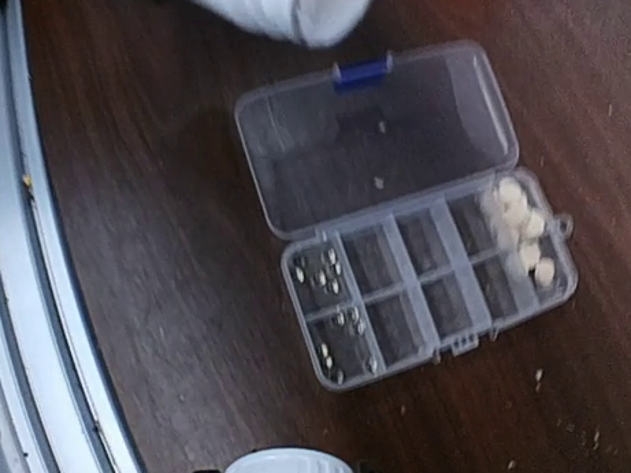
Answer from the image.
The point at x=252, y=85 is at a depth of 237 mm.
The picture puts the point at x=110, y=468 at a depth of 182 mm.
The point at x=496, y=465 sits 186 mm from the camera.
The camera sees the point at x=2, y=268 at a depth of 205 mm.
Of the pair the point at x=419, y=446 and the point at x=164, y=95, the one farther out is the point at x=164, y=95.
